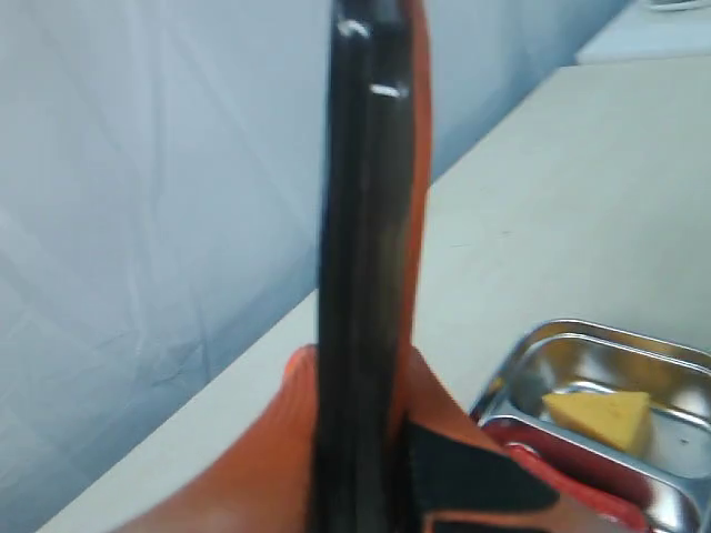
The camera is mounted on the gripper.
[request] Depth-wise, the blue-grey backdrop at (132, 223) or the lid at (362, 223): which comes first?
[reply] the lid
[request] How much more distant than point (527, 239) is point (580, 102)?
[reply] approx. 24.2 centimeters
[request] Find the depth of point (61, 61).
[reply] approx. 54.2 centimeters
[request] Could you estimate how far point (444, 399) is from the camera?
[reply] approx. 9.1 centimeters
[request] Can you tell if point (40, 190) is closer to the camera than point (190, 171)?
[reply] yes
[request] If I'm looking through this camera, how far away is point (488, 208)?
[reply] approx. 72.6 centimeters
